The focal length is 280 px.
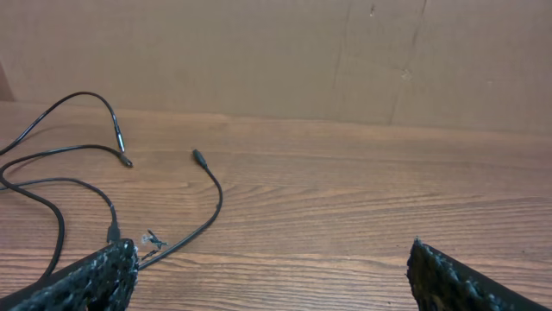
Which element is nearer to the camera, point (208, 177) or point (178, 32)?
point (208, 177)

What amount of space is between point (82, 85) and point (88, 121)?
3.96 inches

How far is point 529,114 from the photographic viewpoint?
25.54 inches

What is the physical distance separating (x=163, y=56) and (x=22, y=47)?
267 mm

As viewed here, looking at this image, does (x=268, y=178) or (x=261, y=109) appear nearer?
(x=268, y=178)

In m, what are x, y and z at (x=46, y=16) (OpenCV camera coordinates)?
(-0.428, -0.257, 0.515)

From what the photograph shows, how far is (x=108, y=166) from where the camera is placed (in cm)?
41.5

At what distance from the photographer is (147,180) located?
1.291 feet

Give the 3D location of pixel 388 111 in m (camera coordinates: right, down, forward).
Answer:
(0.252, -0.099, 0.632)

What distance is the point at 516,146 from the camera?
59.5 cm

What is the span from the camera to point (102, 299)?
8.0 centimetres

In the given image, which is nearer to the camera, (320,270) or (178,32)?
(320,270)

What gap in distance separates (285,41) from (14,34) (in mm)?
514

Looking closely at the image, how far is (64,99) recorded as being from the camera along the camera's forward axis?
553 mm

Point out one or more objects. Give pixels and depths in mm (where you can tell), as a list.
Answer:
- cardboard-coloured wall [346, 60]: 574 mm
- cable [221, 199]

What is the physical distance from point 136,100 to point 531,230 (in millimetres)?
711

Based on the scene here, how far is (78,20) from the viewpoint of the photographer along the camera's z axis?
0.519 m

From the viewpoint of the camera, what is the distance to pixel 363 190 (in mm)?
414
